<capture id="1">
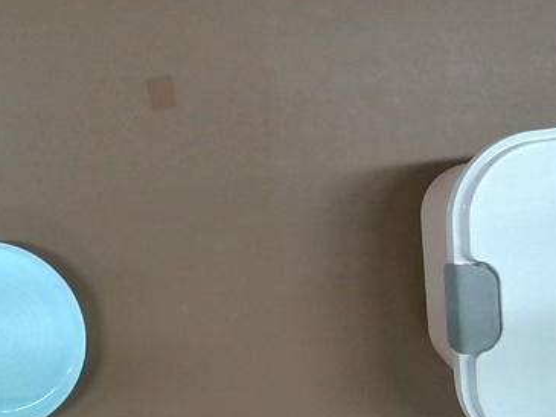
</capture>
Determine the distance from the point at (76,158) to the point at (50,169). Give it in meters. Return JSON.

{"answer_m": 0.026}

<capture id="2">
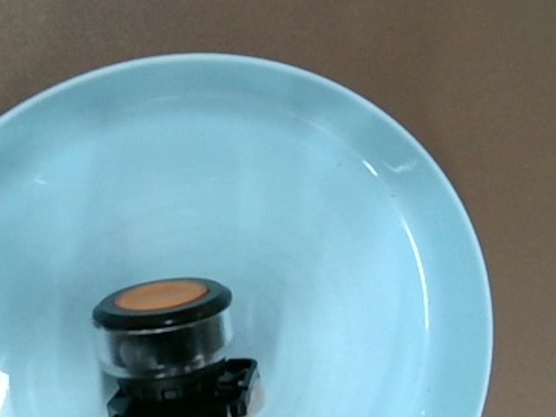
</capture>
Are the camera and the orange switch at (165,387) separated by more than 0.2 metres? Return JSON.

{"answer": false}

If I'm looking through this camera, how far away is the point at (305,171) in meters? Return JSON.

{"answer_m": 0.177}

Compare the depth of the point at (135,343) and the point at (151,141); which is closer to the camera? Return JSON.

{"answer": "point at (135,343)"}

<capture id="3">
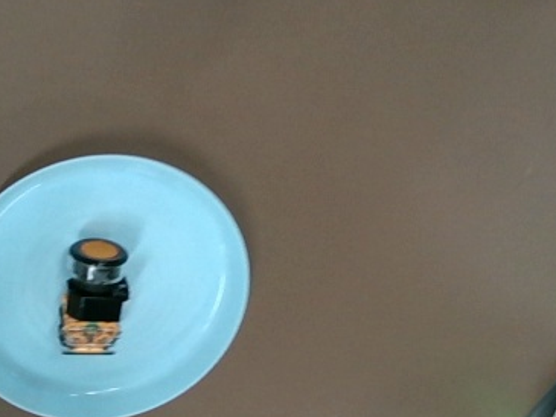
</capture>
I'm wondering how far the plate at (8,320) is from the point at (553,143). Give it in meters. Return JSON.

{"answer_m": 0.416}

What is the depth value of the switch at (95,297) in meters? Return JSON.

{"answer_m": 0.340}

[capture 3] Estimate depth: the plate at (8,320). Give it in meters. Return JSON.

{"answer_m": 0.354}

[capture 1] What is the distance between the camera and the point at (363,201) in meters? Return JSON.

{"answer_m": 0.570}

